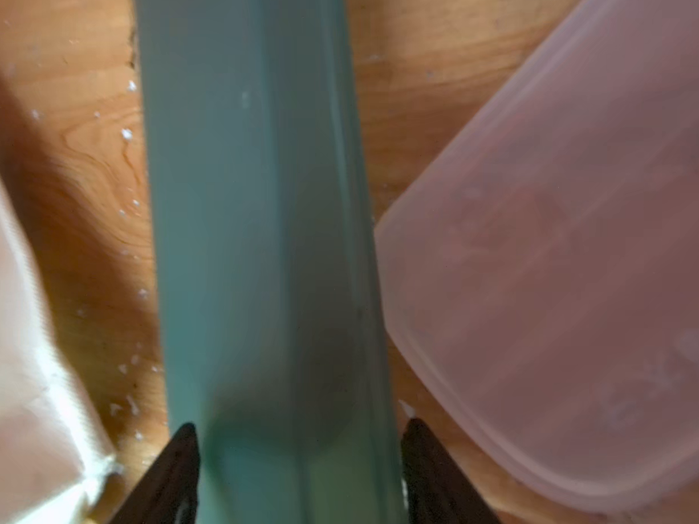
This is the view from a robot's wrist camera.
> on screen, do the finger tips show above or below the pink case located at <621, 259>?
below
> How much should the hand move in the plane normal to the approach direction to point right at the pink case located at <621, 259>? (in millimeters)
right by 72 mm, then up by 42 mm
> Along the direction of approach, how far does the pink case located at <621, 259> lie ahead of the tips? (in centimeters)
1.2 cm
